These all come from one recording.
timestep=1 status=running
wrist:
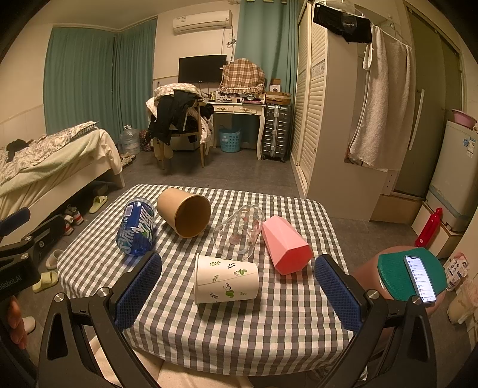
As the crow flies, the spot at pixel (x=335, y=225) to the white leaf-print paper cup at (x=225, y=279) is 1250 millimetres.
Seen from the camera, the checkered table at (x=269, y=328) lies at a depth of 201 millimetres.
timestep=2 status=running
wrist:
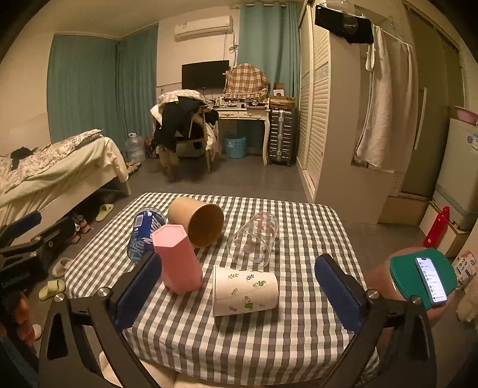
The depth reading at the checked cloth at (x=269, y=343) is 181 millimetres.
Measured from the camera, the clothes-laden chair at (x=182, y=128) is 1492 millimetres away.
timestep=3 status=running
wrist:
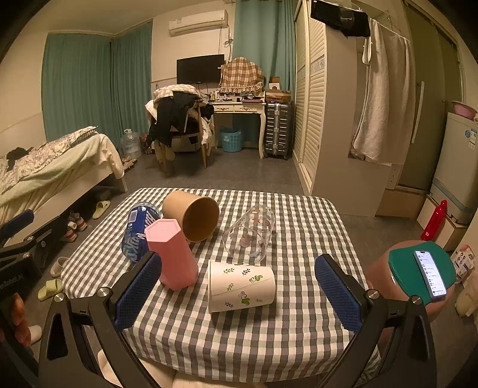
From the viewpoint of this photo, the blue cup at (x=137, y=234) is 259 millimetres away.
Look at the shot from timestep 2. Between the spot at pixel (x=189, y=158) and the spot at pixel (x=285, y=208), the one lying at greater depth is the spot at pixel (x=189, y=158).
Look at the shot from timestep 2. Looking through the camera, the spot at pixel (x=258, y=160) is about 2504 millimetres away.
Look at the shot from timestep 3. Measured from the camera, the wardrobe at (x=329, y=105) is 894 millimetres away.
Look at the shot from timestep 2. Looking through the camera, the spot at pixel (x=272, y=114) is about 2023 millimetres away.
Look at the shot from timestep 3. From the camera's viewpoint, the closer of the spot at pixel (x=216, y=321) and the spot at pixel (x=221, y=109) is the spot at pixel (x=216, y=321).
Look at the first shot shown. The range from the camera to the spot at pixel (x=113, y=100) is 2570 millimetres.
